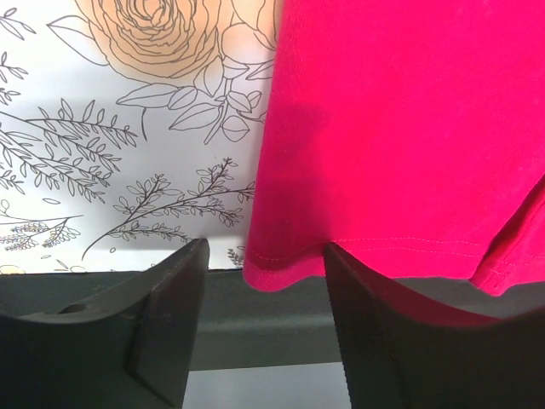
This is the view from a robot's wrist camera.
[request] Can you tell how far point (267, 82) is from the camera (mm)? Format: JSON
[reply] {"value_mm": 103}
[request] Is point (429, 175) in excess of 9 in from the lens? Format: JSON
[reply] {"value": false}
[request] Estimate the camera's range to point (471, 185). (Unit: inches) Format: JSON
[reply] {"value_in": 5.3}
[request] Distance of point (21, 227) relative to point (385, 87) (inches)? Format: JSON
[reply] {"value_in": 5.9}
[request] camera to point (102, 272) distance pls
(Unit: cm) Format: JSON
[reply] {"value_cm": 16.1}
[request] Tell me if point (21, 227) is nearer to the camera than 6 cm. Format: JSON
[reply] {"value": false}
